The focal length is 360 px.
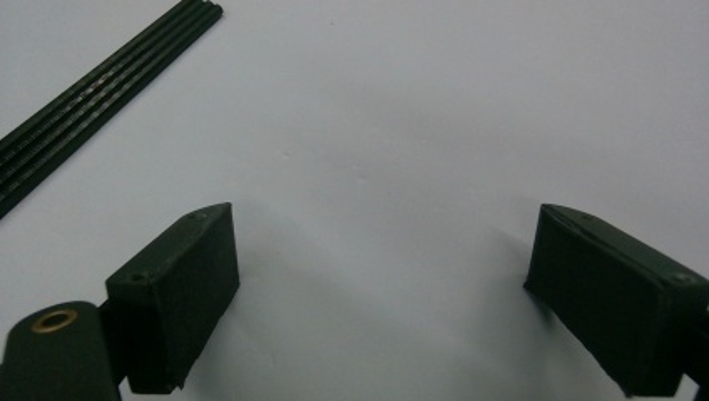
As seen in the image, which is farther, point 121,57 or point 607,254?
point 121,57

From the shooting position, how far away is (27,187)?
11.2cm

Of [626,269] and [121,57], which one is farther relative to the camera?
[121,57]

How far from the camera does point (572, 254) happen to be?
2.97 inches

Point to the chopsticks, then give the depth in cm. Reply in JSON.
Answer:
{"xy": [101, 107], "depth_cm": 12.7}

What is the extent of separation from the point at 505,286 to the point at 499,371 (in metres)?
0.022

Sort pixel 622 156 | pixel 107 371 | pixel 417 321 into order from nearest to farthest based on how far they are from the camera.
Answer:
pixel 107 371, pixel 417 321, pixel 622 156

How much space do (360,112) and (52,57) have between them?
0.126 meters

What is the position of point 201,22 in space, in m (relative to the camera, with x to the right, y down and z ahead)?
(-0.063, -0.073, 0.148)

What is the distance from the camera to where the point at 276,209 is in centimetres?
11.0

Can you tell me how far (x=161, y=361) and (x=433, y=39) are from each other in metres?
0.142

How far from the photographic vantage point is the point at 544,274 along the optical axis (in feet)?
0.278

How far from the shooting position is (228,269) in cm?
8.6

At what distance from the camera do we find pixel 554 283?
0.267 feet

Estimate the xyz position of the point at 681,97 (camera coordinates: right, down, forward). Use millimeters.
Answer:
(119, -37, 131)

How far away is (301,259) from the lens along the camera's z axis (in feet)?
0.338

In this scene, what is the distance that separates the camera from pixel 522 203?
0.365ft

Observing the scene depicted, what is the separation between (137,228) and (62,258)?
0.070 ft
